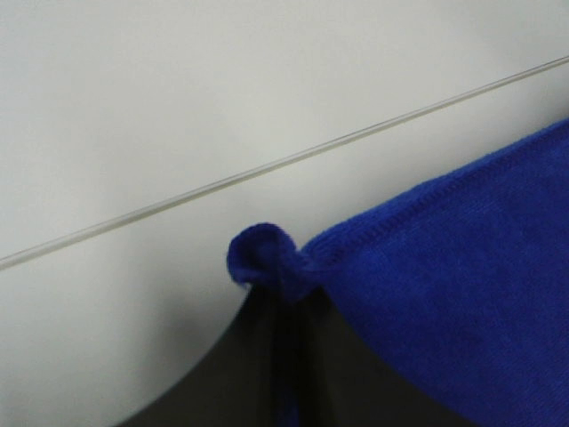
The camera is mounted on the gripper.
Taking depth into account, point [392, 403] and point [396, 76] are 211 mm apart.
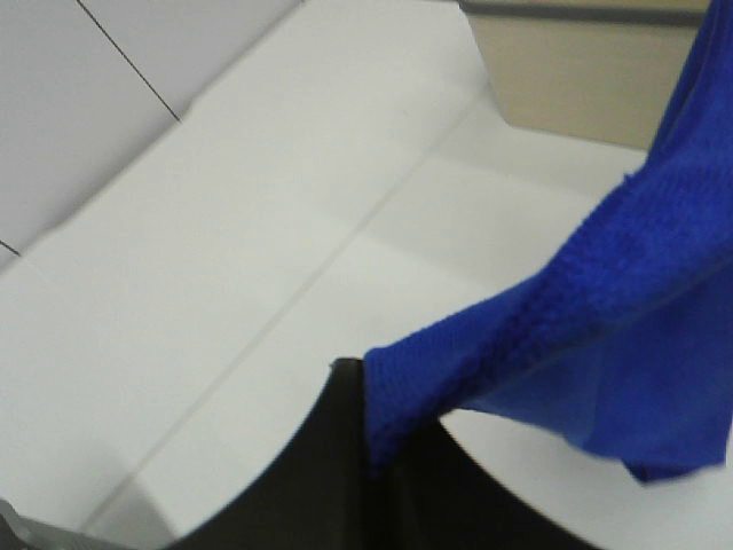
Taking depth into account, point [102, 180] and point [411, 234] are 703 mm apart.
